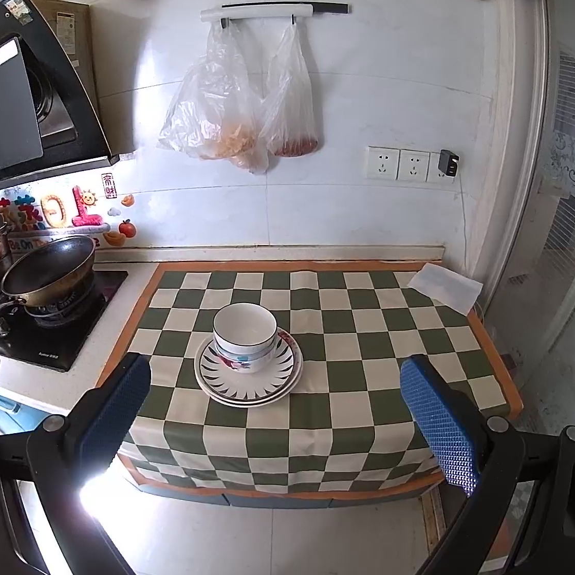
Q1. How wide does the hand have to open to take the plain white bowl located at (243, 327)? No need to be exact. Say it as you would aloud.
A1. One hundred nine millimetres

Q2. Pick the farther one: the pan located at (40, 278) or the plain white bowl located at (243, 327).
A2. The pan

